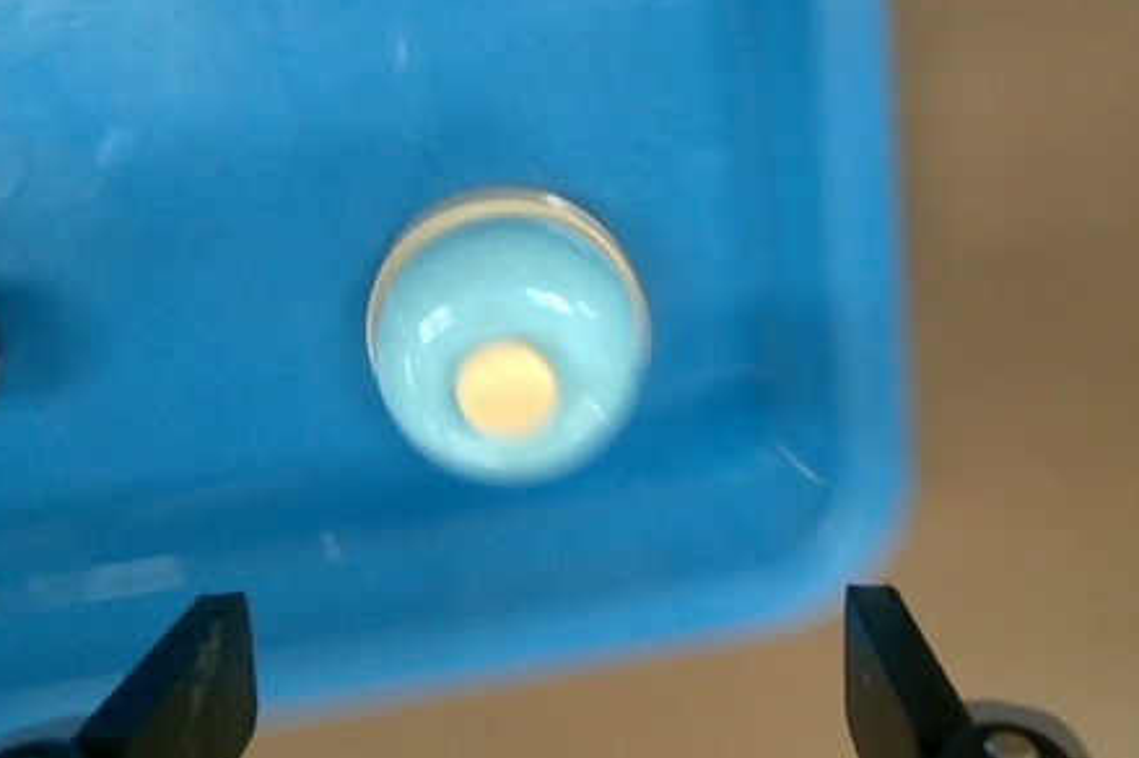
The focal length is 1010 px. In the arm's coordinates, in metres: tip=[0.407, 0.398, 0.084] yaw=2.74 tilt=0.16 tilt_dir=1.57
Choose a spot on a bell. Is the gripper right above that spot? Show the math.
Bell: at (507, 338)
Where the gripper would land: (546, 456)
Offset right in the image ≈ -0.007 m
Offset up in the image ≈ 0.027 m
Image right, in the arm's axes = (cos(yaw), sin(yaw)) = (cos(2.74), sin(2.74)) = (-0.920, 0.391)
Image up, in the arm's axes = (-sin(yaw), cos(yaw)) = (-0.391, -0.920)
Move = offset right × image right + offset up × image up = -0.007 × (-0.920, 0.391) + 0.027 × (-0.391, -0.920) = (-0.004, -0.028) m
Target = tip + move = (0.407, 0.398) + (-0.004, -0.028) = (0.403, 0.370) m
Length of the move = √((-0.004)² + (-0.028)²) = 0.028 m
Lined up (within 0.02 m)? 0.028 ≥ 0.02, so no
